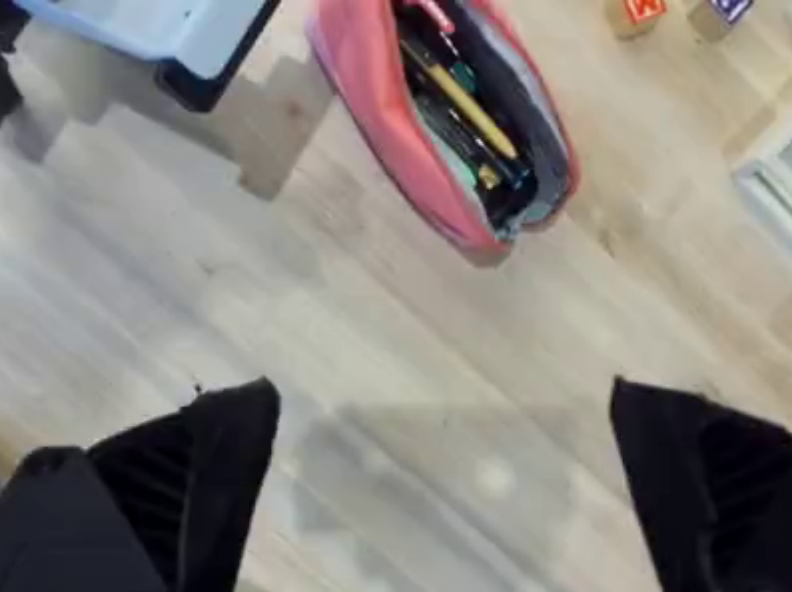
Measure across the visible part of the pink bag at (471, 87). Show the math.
Real size ≈ 12.4 cm
Opposite edges: (373, 149), (527, 53)
Apparent size = √((527 - 373)² + (149 - 53)²) = 181 px
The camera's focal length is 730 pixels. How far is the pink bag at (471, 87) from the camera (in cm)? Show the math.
Distance = focal length · real size / apparent size = 730 · 12.4 / 181 = 50.0 cm
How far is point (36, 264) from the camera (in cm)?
49.7
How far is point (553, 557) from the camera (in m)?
0.552
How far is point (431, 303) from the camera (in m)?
0.540
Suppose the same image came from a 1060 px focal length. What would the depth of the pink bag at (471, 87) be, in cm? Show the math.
Distance = focal length · real size / apparent size = 1060 · 12.4 / 181 = 72.6 cm
